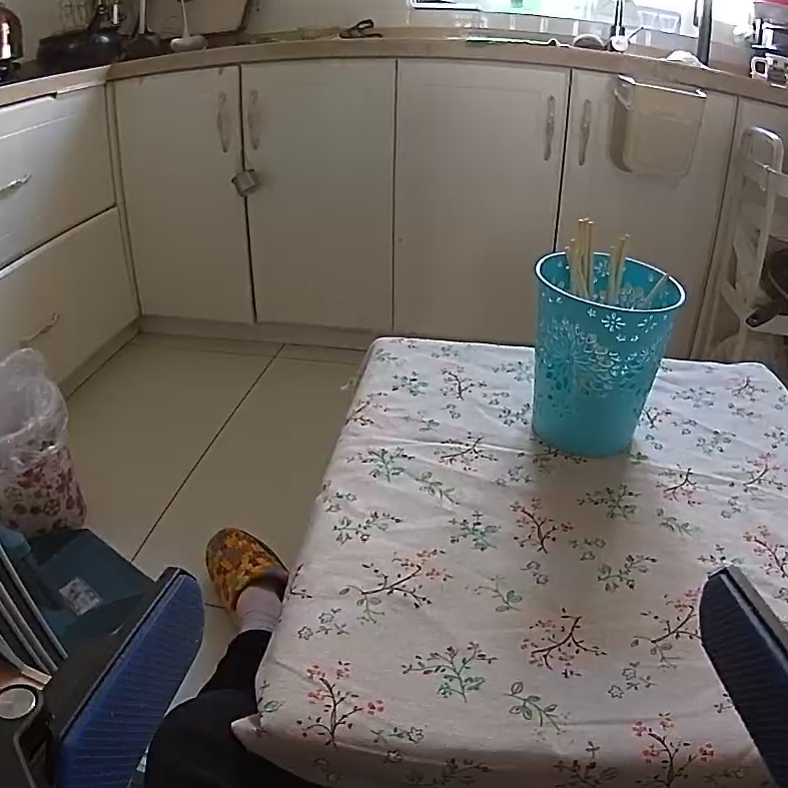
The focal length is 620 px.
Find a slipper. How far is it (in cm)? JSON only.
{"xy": [243, 562], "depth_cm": 90.3}
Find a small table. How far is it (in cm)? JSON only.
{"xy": [453, 711], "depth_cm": 32.9}
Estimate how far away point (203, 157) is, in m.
1.30
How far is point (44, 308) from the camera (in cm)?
116.3
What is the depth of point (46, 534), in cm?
91.2
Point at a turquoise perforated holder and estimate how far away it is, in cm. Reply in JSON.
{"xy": [604, 358], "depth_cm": 49.0}
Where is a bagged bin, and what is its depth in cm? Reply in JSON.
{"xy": [18, 440], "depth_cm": 80.1}
